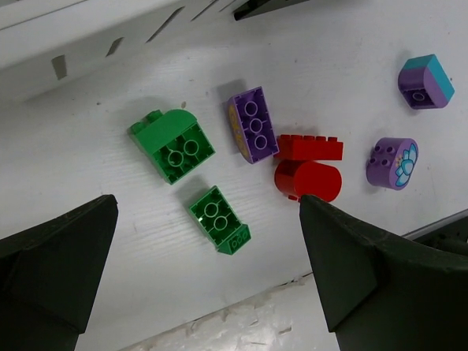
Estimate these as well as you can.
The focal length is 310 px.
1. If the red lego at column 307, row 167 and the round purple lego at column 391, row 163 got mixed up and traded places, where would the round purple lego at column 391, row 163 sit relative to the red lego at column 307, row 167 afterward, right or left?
left
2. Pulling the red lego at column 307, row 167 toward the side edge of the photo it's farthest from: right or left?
left
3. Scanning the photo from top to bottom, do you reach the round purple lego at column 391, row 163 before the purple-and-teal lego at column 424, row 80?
no
